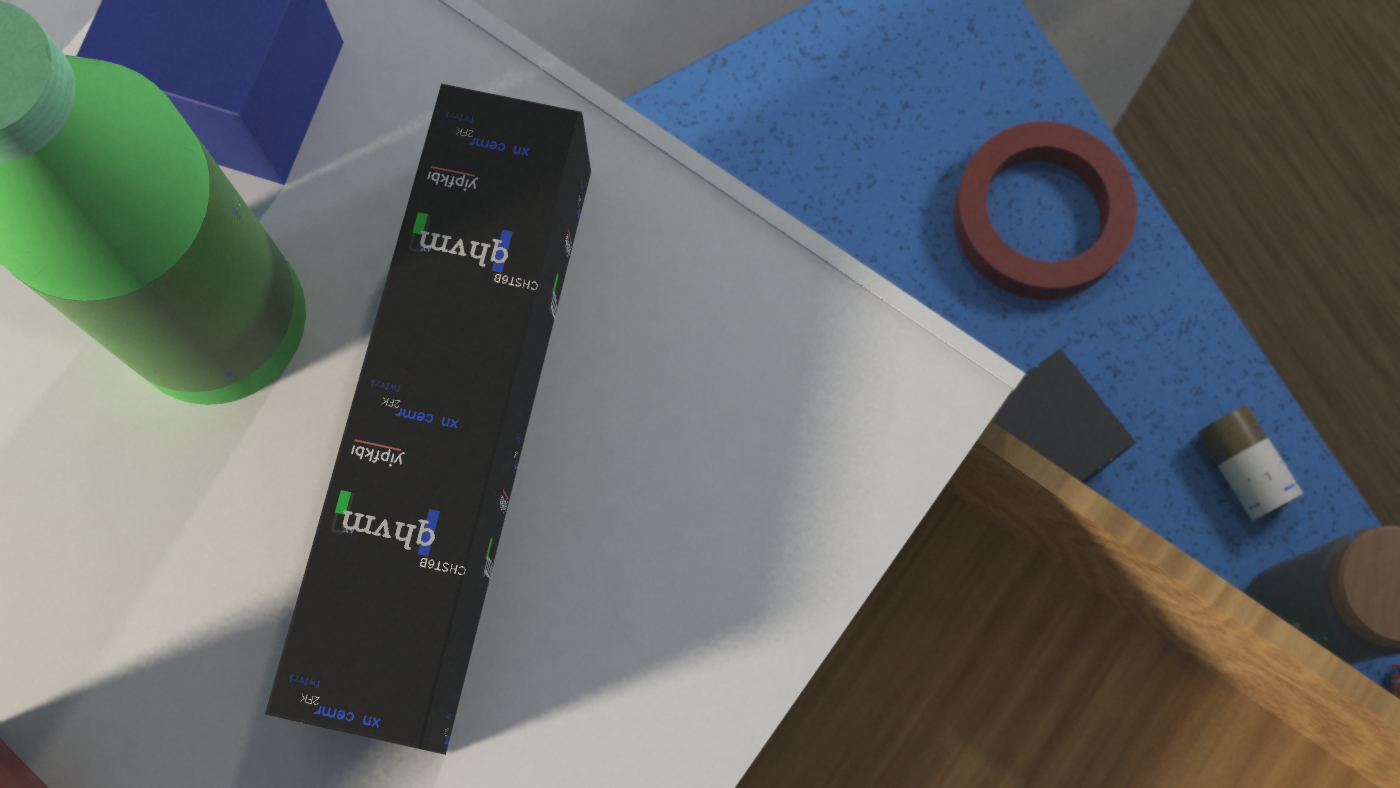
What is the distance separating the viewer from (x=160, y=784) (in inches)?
17.37

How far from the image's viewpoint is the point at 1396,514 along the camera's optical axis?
166.1 centimetres

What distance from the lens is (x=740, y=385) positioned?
1.547 ft

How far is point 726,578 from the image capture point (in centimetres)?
45.7

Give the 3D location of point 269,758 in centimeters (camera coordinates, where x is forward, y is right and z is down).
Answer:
(44.3, -12.0, 10.2)

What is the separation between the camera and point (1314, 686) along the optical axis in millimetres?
486

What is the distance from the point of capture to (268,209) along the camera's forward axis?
1.591ft

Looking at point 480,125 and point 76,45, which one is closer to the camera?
point 480,125

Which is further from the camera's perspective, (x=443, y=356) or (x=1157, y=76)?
(x=1157, y=76)

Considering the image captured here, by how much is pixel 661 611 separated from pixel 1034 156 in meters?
0.63

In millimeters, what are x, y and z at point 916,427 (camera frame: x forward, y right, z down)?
(469, 64, 10)

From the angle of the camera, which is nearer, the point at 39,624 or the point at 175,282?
the point at 175,282

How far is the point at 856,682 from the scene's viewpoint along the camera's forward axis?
0.54 m

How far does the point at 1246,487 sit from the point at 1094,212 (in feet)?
0.65

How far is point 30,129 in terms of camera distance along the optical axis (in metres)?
0.32

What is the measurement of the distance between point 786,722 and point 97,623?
0.22 meters

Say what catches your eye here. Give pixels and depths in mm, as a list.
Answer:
- box (436, 424): 422 mm

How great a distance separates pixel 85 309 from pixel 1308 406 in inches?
61.50
